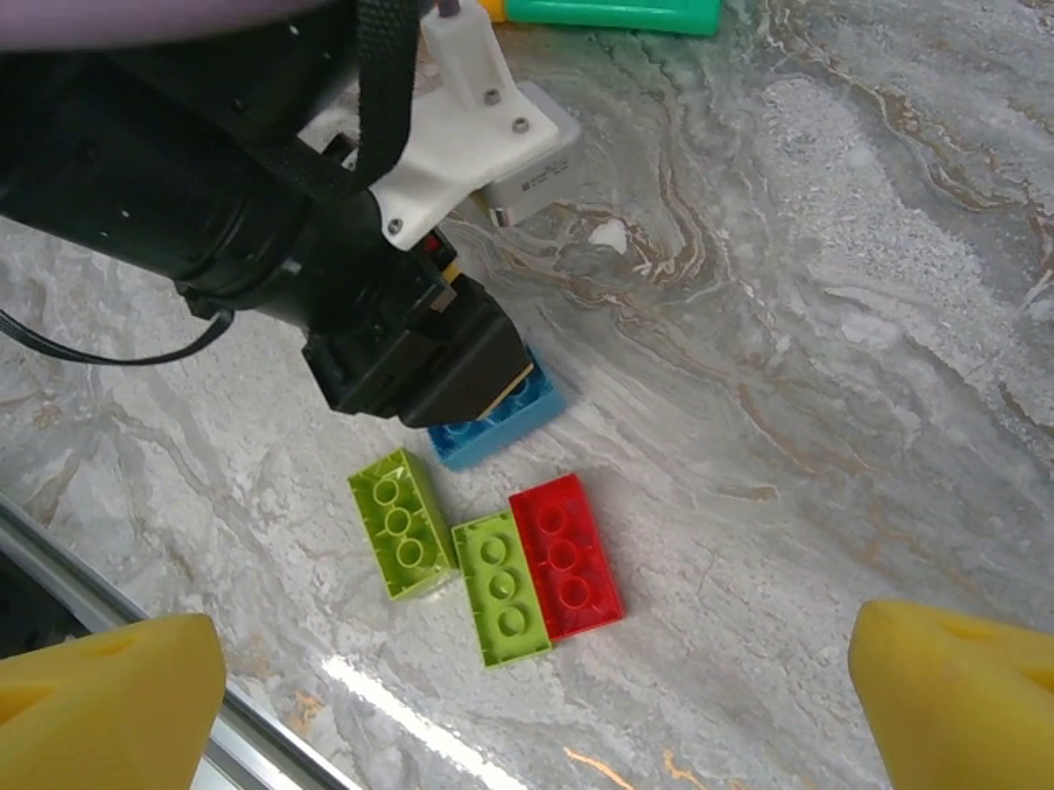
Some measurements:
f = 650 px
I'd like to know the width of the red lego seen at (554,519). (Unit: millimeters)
33 millimeters

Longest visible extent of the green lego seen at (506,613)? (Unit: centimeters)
6.2 centimeters

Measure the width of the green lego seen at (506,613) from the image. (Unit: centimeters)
3.0 centimeters

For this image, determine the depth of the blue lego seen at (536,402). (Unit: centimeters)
29.5 centimeters

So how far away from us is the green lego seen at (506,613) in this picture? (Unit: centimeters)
28.5 centimeters

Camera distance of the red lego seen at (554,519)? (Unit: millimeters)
283 millimeters

